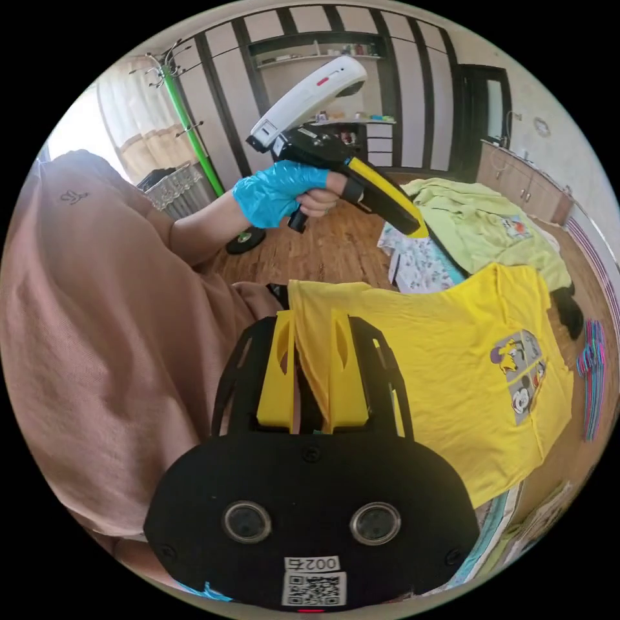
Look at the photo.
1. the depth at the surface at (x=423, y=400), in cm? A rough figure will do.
29
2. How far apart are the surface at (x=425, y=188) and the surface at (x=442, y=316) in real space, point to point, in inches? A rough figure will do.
28
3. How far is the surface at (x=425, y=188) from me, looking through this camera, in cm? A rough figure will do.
65
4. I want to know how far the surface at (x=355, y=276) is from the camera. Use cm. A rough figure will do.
151
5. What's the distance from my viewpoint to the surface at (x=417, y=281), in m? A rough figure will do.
0.82
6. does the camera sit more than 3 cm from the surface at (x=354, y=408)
yes
